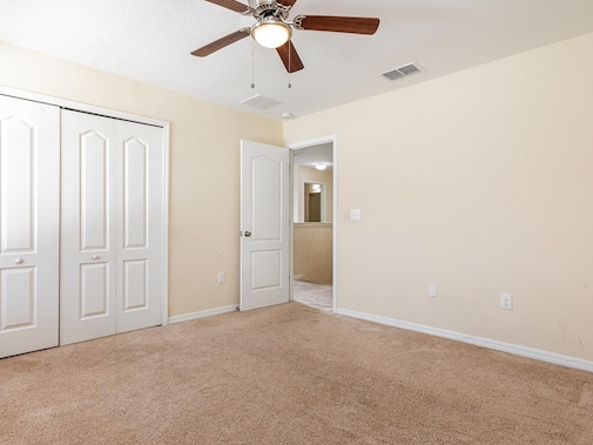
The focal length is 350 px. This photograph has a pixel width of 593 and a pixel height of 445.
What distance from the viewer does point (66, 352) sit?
2.79 m

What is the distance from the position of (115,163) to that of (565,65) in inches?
151

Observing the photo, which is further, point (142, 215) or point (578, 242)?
point (142, 215)

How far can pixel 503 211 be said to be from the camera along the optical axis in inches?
118

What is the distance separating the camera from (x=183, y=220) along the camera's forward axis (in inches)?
149

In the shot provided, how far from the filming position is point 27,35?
2571 millimetres

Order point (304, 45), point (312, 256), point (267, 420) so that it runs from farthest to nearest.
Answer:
point (312, 256)
point (304, 45)
point (267, 420)

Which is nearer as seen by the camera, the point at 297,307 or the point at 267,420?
the point at 267,420

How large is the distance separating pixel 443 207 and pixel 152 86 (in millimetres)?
3120

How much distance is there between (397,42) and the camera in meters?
2.72

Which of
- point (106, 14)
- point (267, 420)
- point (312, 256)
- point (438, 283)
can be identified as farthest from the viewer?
point (312, 256)

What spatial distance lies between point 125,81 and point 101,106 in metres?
0.36

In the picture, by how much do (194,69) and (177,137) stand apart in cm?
82

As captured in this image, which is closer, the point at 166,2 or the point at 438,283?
the point at 166,2

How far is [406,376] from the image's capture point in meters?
2.45

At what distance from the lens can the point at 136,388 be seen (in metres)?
2.21

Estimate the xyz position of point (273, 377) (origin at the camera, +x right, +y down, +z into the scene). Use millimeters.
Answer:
(-164, 1070, 2401)

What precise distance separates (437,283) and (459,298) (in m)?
0.23

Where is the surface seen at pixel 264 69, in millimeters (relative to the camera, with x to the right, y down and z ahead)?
(-288, -1372, 3146)

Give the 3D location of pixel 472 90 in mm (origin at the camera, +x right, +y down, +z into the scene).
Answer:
(1566, -1170, 3161)

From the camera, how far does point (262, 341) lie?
3.15 m

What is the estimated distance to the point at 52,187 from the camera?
288 cm

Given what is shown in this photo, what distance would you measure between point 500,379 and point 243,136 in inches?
140
